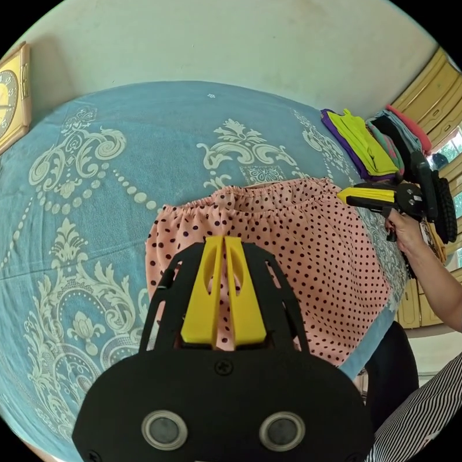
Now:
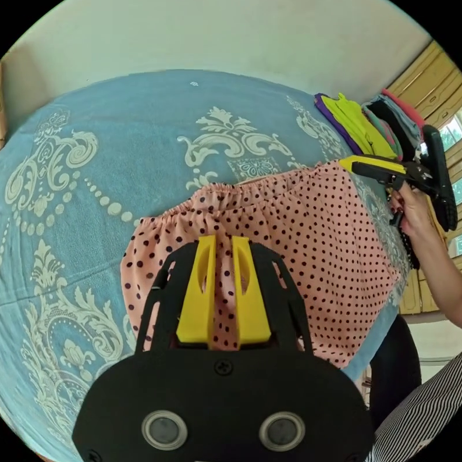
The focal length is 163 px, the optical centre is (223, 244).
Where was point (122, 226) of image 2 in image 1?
[146, 212]
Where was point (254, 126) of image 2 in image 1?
[264, 138]
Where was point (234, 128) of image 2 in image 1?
[246, 139]
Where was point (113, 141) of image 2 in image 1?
[140, 141]
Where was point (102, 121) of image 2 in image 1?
[129, 122]
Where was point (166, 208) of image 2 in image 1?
[187, 201]
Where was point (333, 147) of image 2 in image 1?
[335, 160]
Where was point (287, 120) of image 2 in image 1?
[294, 133]
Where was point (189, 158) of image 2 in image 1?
[207, 162]
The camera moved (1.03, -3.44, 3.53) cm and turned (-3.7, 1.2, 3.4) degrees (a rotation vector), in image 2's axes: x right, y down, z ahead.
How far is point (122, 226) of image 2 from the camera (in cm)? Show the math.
Same point in image 1: (146, 212)
Lens distortion: too large to triangulate
Depth by eye ≈ 20.9 cm
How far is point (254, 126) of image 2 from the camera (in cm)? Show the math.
Same point in image 1: (264, 138)
Lens distortion: too large to triangulate
Depth by eye ≈ 34.5 cm
